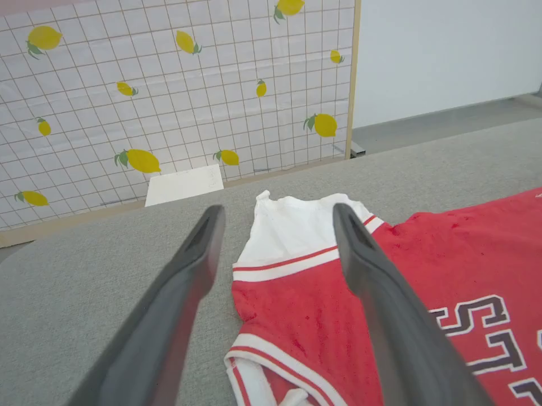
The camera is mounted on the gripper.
> Quick one: depth of the lemon-print screen located at (133, 101)? Measure in cm.
72.4 cm.
> If I'm looking through this camera, how far away is the spot at pixel (23, 299)? Measure in cm.
28.1 cm.
> Compare the spot at pixel (454, 103) with the spot at pixel (20, 104): which one is closer to the camera?
The spot at pixel (20, 104).
> Work out whether the spot at pixel (245, 195) or the spot at pixel (344, 370) is the more distant one.
The spot at pixel (245, 195).
> What's the camera depth reading for the spot at pixel (288, 67)? Measure in cm.
78.4 cm.
> does the spot at pixel (173, 356) exceed 4 cm in distance from the camera
(Y/N)
Y.
